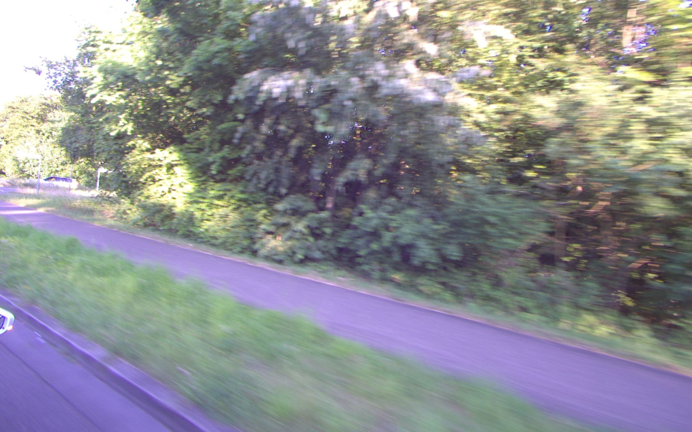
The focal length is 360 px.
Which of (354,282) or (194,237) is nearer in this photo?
(354,282)

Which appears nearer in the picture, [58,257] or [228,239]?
[58,257]

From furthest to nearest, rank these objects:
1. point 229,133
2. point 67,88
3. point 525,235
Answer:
1. point 67,88
2. point 229,133
3. point 525,235

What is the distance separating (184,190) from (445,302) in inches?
347

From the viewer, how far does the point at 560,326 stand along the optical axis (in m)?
6.05

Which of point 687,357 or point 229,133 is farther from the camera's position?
point 229,133

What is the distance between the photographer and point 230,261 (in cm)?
834

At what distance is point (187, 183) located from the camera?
36.7 ft

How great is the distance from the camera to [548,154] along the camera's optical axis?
608 centimetres

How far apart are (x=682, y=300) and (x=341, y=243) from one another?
20.8 feet

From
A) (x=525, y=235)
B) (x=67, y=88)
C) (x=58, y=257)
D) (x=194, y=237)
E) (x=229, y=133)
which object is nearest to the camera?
(x=58, y=257)

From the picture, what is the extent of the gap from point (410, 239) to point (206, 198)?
6.57 metres

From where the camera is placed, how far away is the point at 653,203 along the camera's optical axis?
5437 millimetres

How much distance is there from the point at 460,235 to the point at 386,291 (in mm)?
1764

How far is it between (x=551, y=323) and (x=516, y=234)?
1588 mm

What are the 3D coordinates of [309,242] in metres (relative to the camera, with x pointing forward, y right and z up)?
(9.00, -0.97, -0.40)

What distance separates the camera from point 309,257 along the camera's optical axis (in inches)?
349

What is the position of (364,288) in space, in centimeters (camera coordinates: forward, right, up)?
(701, 33, -119)

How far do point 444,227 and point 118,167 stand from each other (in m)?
13.4

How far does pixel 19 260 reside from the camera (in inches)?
213

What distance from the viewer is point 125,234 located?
10.9 meters

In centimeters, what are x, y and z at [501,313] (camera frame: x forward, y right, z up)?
(641, 278, -153)

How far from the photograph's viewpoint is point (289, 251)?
8.95 metres
